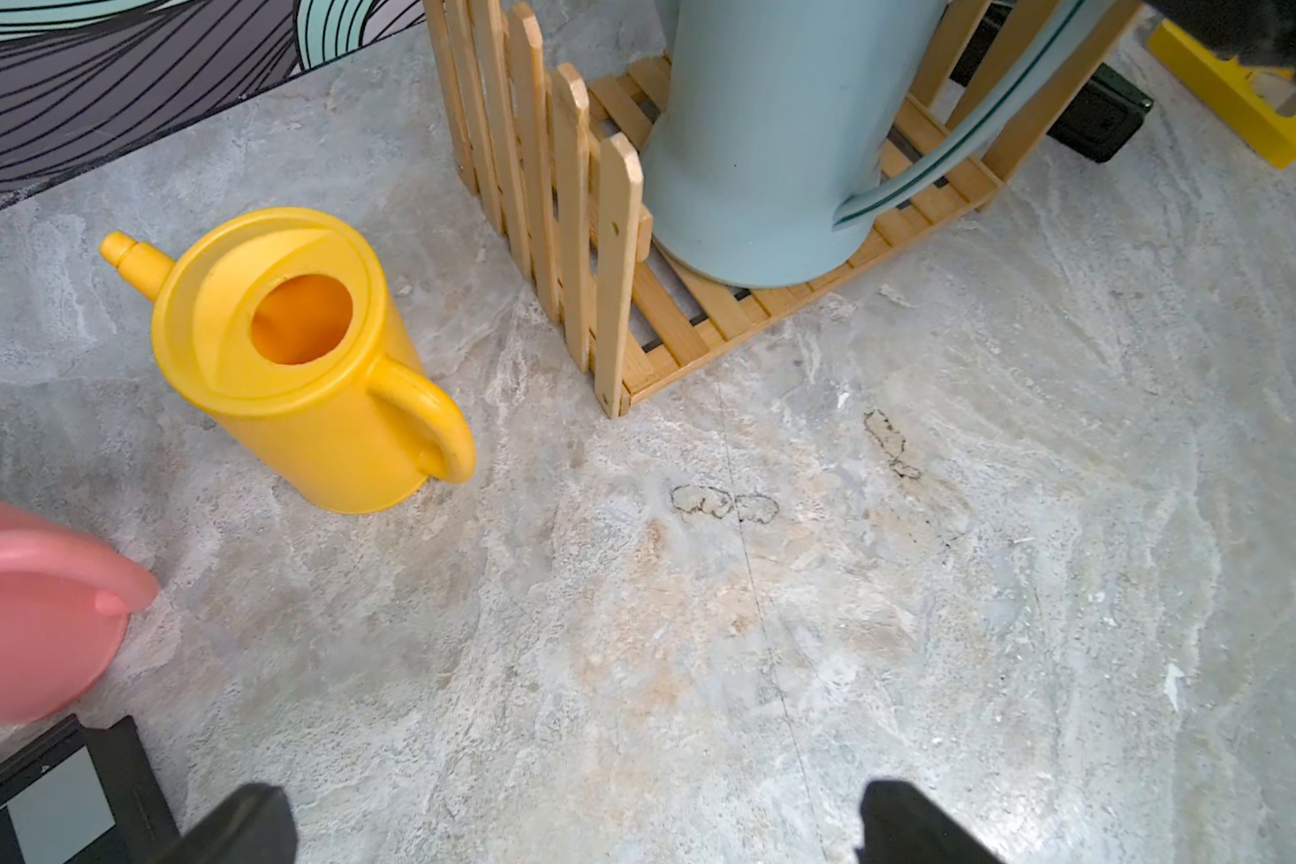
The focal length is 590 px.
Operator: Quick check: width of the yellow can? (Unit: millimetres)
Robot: Best guess: 81 mm.
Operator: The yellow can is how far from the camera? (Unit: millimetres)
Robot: Close to 227 mm.
